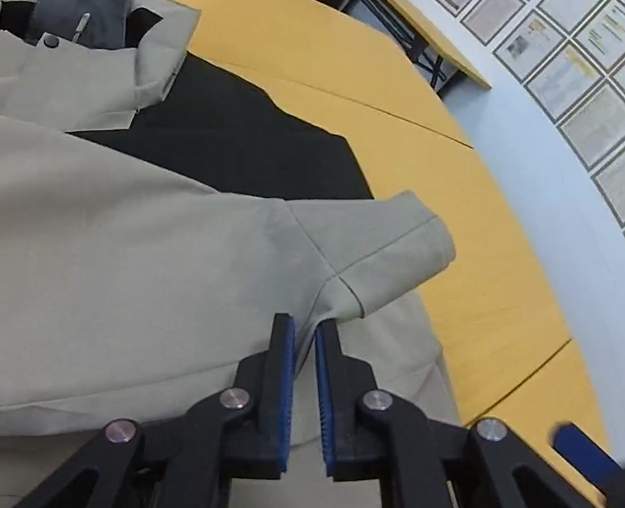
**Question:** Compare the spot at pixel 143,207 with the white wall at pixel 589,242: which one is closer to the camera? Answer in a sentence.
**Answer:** From the camera's viewpoint, the closer of the spot at pixel 143,207 and the white wall at pixel 589,242 is the spot at pixel 143,207.

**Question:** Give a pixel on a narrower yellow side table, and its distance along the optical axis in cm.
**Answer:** 408,13, 133.7 centimetres

